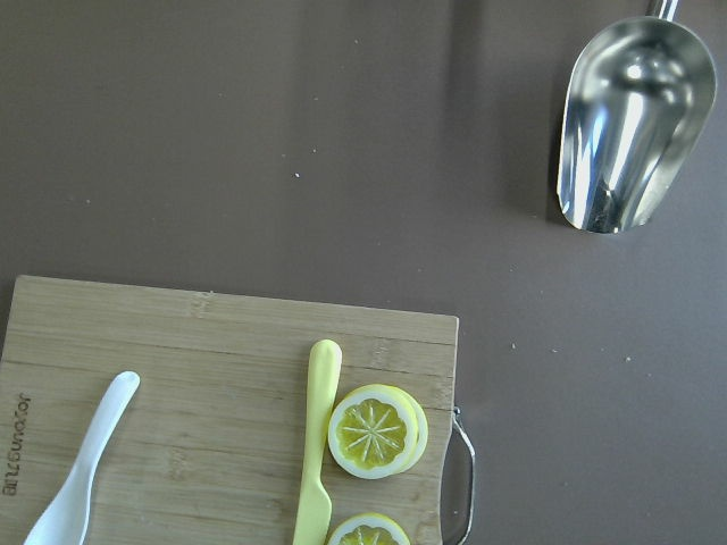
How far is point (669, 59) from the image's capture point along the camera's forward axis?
0.371 metres

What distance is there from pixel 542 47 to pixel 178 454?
413mm

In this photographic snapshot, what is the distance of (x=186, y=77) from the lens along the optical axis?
428mm

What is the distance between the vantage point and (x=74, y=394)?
1.241 ft

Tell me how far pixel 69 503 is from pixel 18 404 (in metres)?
0.082

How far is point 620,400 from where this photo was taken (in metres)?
0.374

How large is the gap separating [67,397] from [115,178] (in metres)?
0.171

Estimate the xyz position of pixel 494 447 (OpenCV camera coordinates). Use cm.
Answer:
(9.2, 12.6, 37.3)

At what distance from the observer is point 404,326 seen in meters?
0.374

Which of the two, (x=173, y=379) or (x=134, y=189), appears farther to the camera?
(x=134, y=189)

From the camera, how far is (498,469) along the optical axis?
37.0 cm

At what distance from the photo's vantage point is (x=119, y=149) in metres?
0.422

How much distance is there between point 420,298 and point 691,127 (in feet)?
0.736

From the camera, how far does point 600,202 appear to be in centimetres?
37.5

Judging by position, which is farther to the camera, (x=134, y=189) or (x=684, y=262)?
(x=134, y=189)

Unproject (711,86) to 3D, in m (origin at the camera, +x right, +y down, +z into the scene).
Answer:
(0.240, -0.128, 0.362)

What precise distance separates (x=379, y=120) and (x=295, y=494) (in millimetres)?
284

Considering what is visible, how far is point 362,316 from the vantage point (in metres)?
0.376

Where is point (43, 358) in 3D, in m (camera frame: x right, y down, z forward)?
(-0.235, 0.064, 0.383)

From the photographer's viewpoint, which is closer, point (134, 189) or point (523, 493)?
point (523, 493)

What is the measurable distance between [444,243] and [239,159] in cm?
17.5
